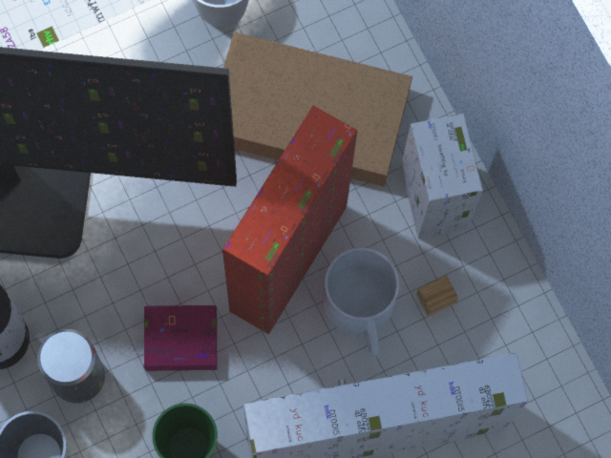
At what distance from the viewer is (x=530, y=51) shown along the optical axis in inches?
69.12

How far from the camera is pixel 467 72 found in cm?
201.7

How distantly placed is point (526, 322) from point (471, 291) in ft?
0.252

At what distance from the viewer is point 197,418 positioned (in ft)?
6.531

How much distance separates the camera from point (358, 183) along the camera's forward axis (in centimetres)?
212.5

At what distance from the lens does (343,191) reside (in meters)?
1.999

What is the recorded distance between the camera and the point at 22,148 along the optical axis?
194.1 cm

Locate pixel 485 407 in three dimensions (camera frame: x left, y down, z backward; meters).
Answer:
(-0.194, 0.193, -1.843)

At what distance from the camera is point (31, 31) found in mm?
3137

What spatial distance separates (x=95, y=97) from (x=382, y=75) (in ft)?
1.574

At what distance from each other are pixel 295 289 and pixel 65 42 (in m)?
0.437

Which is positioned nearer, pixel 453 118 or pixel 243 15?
pixel 453 118

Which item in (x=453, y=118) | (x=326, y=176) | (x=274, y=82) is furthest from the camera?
(x=274, y=82)

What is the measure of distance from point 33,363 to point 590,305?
66.6cm

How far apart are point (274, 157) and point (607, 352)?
47.6cm

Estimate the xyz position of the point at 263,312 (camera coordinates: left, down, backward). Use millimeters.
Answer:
(49, 97, -1971)

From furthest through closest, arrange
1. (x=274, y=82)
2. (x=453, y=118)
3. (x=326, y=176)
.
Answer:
(x=274, y=82)
(x=453, y=118)
(x=326, y=176)

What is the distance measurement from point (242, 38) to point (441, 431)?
21.78 inches

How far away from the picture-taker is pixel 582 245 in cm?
188.8

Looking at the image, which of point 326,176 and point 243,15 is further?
point 243,15

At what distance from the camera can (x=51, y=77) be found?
1706 mm

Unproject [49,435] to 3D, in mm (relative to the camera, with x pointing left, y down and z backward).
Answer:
(305, 246, -2027)
